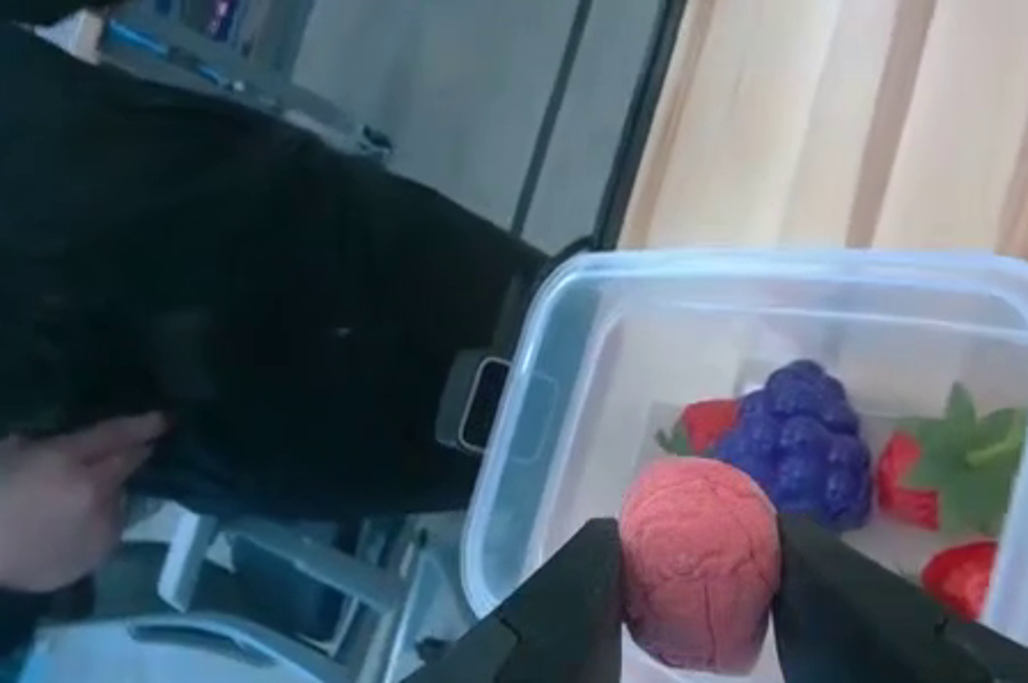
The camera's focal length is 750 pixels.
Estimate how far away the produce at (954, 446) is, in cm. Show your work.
True span ≈ 3.7 cm
Edge pixels: (931, 527), (969, 395)
Span in the image = √((969 - 931)² + (527 - 395)²) = 137 px
Distance from the camera = focal length · true span / span in the image = 750 · 3.7 / 137 = 20.3 cm
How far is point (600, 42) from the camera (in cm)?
194.8
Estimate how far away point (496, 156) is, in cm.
220.5
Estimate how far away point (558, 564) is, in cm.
8.8
